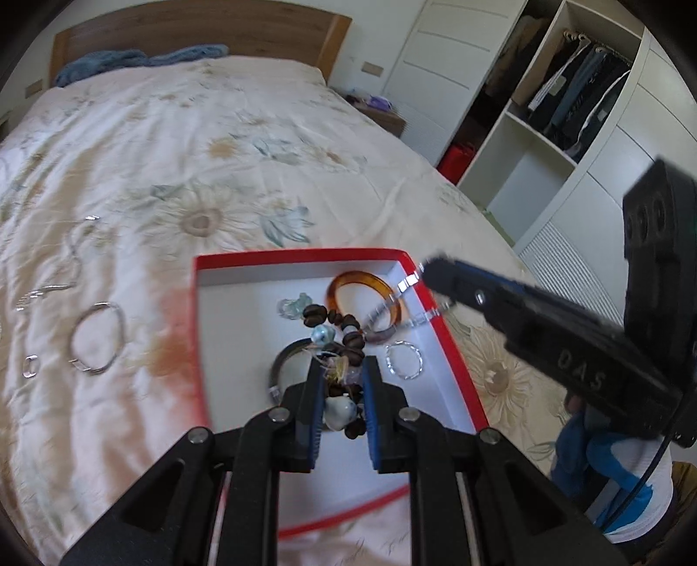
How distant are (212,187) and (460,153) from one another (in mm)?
1507

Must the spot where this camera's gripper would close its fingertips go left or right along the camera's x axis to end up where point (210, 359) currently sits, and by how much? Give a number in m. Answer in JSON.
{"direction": "left", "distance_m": 0.102}

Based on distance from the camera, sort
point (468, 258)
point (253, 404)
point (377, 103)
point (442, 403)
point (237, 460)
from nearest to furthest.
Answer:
point (237, 460) → point (253, 404) → point (442, 403) → point (468, 258) → point (377, 103)

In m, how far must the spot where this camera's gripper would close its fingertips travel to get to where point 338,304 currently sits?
0.12

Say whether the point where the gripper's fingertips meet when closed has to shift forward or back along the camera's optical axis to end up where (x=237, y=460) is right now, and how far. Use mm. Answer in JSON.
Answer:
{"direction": "back", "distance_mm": 75}

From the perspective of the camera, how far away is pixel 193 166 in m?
0.31

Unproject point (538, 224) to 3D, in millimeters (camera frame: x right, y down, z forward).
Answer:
(886, -313, 965)

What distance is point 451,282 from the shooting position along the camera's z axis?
128 millimetres

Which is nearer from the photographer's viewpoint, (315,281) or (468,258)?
(315,281)

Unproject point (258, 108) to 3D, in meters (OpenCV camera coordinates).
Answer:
(-0.233, -0.494, 0.562)

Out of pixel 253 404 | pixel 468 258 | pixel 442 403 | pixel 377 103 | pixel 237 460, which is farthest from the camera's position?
pixel 377 103

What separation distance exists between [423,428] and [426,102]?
183.6 cm

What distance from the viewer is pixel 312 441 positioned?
0.07 m

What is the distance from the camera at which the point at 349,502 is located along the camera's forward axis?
5.97 inches

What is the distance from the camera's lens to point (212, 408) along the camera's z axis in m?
0.16

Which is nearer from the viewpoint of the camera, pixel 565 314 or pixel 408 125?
pixel 565 314

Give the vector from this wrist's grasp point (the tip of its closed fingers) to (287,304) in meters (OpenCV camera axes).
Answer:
(-0.051, -0.024, 0.101)

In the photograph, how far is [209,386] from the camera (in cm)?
16.8

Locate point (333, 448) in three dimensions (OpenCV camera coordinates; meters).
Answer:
(-0.009, 0.116, 0.176)

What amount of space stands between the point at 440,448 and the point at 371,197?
1.230 feet

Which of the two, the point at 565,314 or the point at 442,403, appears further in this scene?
the point at 442,403

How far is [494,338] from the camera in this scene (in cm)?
29.7

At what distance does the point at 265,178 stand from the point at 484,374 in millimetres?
377

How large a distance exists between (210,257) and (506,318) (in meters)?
0.20

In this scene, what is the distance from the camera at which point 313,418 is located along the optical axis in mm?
79

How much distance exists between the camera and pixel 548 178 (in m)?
1.21

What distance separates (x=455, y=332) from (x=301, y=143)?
0.43 m
